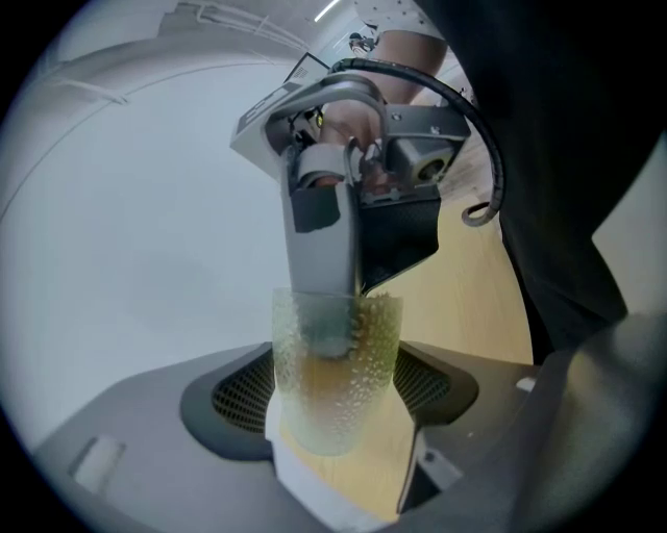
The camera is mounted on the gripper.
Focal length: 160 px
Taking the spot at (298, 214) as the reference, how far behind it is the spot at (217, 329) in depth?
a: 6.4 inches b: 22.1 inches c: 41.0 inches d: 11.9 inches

d

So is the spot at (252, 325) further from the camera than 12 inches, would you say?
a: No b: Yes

b

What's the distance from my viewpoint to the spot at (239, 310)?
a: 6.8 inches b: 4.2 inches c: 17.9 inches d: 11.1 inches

c

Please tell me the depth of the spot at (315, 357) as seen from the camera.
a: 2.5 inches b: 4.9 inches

a

